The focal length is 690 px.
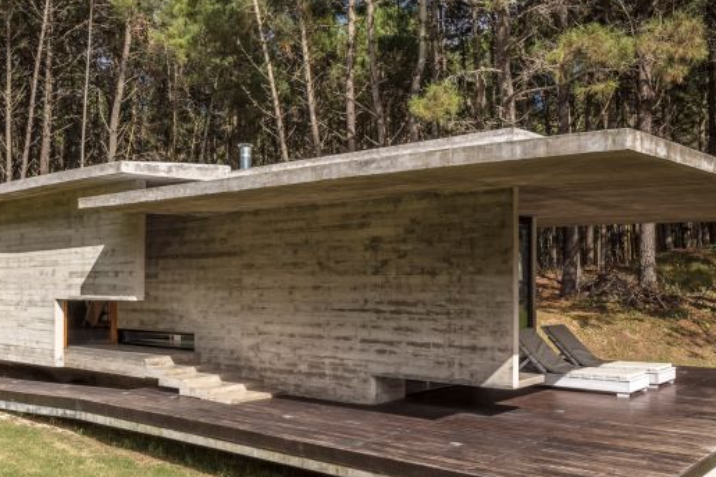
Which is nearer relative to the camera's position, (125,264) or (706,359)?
(125,264)

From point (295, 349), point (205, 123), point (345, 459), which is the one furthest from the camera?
point (205, 123)

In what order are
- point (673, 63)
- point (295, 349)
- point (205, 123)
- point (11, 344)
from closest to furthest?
point (295, 349) < point (11, 344) < point (673, 63) < point (205, 123)

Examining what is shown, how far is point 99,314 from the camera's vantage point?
37.7 ft

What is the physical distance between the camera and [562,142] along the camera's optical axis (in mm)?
4705

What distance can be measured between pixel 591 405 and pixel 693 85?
18.5 meters

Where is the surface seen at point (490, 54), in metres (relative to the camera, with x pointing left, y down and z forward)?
(-4.11, -5.78, 22.42)

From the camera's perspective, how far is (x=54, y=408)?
820 cm

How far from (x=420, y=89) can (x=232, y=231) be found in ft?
34.2

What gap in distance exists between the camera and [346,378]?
25.7ft

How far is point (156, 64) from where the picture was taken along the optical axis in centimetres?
2251

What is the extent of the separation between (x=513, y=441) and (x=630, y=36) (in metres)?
10.5

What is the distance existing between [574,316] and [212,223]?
981cm

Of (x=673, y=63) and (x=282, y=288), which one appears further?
(x=673, y=63)

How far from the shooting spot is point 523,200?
25.6 ft

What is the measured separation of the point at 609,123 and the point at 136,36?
16.0 m

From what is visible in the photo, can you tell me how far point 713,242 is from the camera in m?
27.4

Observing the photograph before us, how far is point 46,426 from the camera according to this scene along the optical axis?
868 cm

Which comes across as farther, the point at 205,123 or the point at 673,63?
the point at 205,123

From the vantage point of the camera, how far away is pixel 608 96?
49.3 ft

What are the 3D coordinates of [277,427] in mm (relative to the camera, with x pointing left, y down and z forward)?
(756, 1761, 6383)

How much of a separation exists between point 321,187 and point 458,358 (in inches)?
88.8

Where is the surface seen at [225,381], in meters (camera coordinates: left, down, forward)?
(1.66, 1.79, 8.52)
